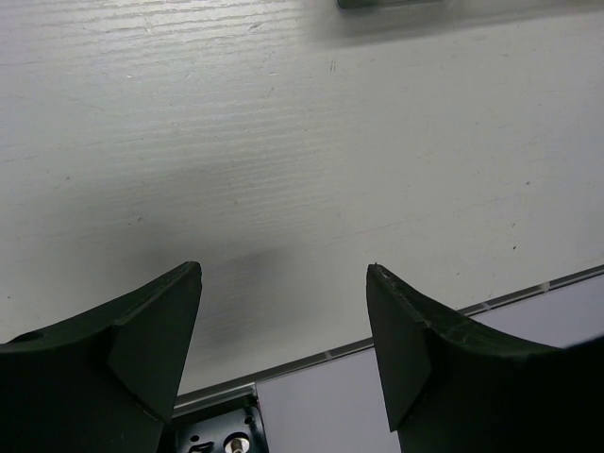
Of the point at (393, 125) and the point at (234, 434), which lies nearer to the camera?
The point at (393, 125).
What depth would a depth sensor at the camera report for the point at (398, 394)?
About 10.1 cm.
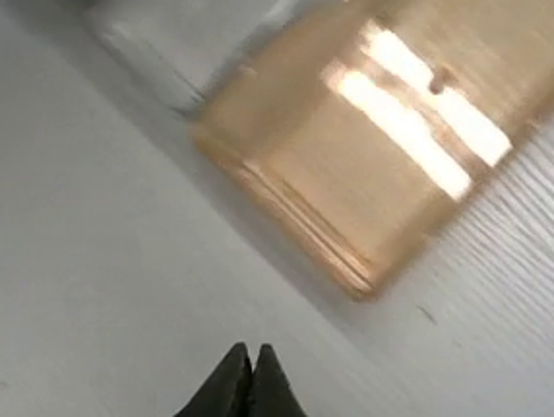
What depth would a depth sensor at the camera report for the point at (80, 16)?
About 32.3 cm.
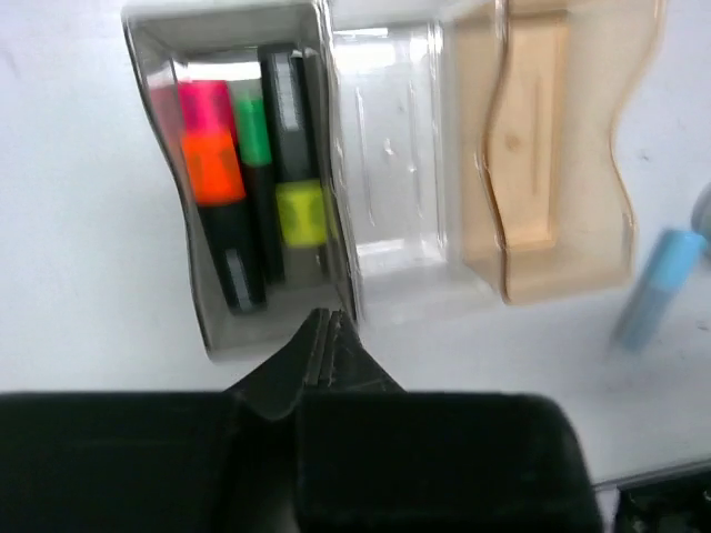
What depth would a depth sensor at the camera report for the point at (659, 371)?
About 37.0 cm.
